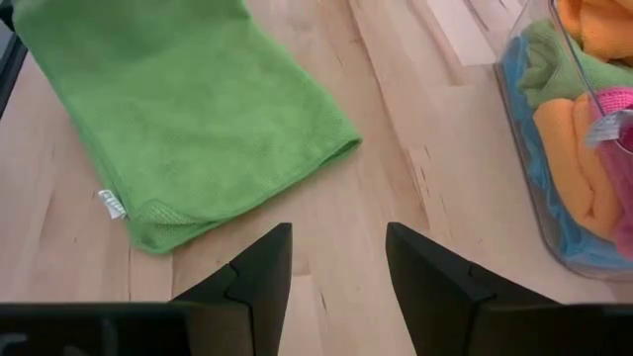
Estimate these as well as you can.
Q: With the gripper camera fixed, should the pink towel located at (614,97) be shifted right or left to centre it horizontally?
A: left
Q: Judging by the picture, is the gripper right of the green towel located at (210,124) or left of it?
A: right
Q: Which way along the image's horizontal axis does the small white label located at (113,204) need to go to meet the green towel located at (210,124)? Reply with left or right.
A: right
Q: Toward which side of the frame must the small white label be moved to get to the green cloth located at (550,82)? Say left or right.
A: right
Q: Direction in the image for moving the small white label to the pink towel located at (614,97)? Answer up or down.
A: up
